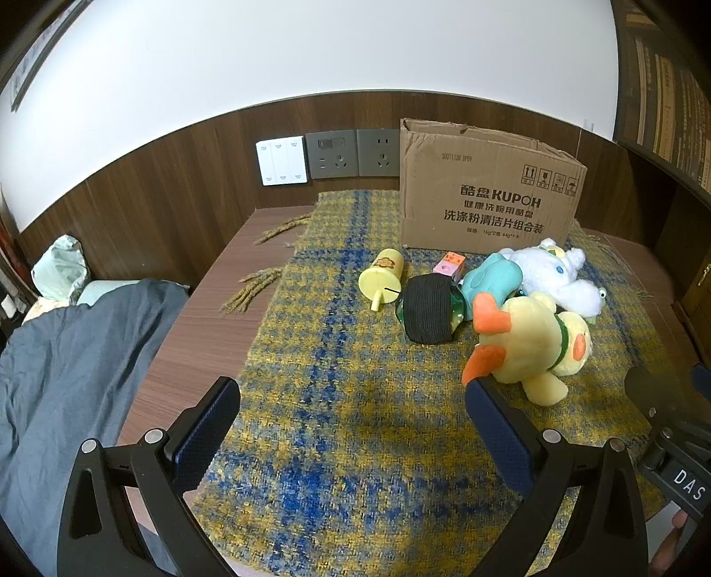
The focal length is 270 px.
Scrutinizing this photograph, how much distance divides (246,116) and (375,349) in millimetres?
435

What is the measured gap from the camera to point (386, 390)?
208 millimetres

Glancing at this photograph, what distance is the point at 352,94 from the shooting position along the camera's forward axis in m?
0.338

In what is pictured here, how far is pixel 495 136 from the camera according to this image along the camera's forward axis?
32.4 centimetres

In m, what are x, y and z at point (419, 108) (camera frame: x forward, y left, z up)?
(0.341, -0.104, 0.298)

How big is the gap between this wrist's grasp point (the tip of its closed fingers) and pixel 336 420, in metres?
0.081

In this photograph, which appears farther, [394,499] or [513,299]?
[513,299]

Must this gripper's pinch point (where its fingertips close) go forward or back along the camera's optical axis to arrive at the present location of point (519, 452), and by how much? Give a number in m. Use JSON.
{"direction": "back", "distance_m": 0.071}

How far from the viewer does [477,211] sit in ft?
0.932

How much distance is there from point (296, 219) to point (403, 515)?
43.7 cm

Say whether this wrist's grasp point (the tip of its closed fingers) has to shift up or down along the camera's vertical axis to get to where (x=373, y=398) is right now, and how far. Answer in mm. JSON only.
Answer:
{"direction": "down", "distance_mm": 41}

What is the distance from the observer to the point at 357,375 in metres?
0.220

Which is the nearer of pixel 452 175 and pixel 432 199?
pixel 452 175

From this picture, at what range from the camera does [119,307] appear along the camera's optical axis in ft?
1.624

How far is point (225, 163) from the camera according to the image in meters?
0.435

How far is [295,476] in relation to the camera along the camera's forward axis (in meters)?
0.159

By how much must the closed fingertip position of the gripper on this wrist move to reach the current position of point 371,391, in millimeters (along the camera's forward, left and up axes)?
(78, -16, -37)

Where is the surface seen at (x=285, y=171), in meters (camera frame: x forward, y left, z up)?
(0.433, 0.117, 0.225)

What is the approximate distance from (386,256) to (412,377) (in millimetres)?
129

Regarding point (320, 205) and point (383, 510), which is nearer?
point (383, 510)

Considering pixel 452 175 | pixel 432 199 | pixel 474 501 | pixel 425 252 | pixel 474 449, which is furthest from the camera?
pixel 425 252

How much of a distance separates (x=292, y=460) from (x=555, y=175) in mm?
378

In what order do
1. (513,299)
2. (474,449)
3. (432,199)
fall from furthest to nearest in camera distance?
(432,199) → (513,299) → (474,449)

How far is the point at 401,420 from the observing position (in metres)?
0.187

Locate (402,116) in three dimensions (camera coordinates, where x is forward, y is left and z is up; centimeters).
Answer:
(35.5, -7.8, 28.9)

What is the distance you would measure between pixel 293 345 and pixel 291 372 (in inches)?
1.09

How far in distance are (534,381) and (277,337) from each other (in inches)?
9.17
